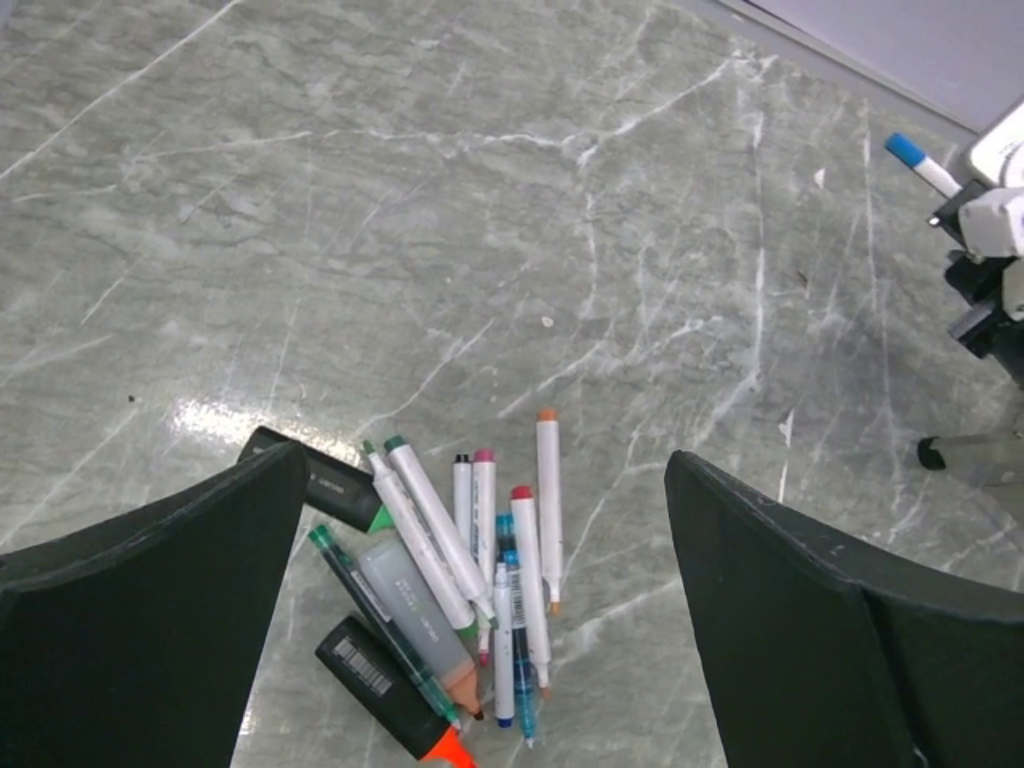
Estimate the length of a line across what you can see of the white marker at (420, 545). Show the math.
Actual size: about 11.3 cm
Edge pixels: (363, 442), (471, 635)
Size in pixels = sqrt((471 - 363)^2 + (635 - 442)^2) = 221 px
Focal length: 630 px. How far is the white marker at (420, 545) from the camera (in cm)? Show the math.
Depth = focal length * actual size / size in pixels = 630 * 11.3 / 221 = 32.2 cm
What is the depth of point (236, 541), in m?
0.112
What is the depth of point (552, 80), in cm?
41.4
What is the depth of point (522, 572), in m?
0.337
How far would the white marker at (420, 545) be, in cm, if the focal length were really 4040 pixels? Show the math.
Depth = focal length * actual size / size in pixels = 4040 * 11.3 / 221 = 206.6 cm
